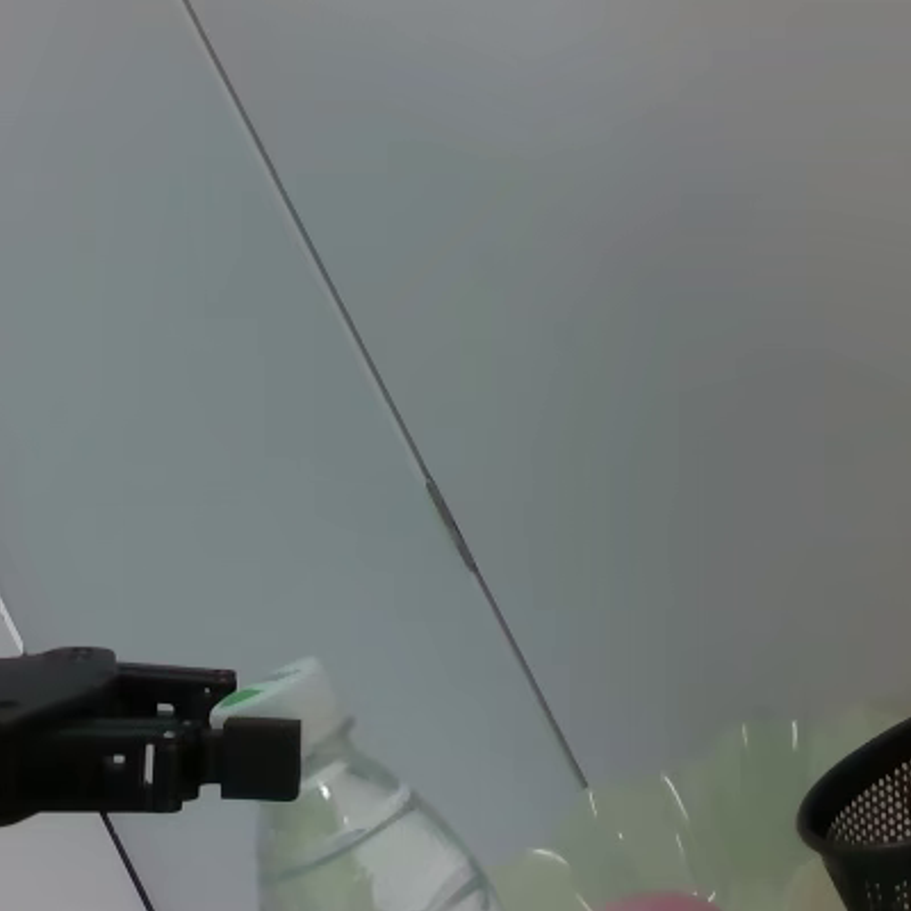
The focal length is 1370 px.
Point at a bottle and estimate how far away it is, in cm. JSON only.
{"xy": [374, 889], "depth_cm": 33.9}
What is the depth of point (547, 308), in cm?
57.5
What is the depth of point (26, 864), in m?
0.877
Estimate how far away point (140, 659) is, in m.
0.838
